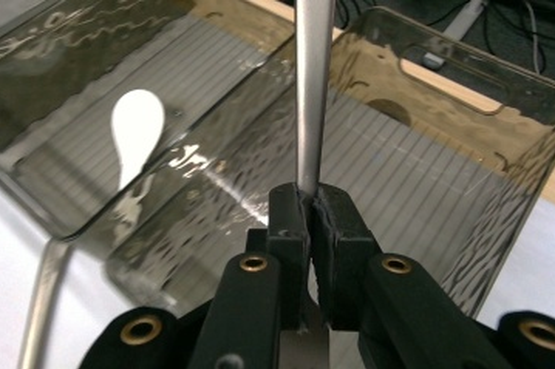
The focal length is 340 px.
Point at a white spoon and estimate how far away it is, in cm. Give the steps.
Position in the image: (138, 111)
Endpoints: (113, 139), (158, 139)
Span in pixels = 158 - 113 = 45 px
True span: about 3.6 cm
Distance = focal length * true span / span in pixels = 340 * 3.6 / 45 = 27.2 cm
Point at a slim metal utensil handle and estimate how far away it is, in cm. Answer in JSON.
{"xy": [309, 22], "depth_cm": 7.8}
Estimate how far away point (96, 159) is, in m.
0.282
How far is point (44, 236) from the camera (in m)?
0.253
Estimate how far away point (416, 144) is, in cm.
28.0
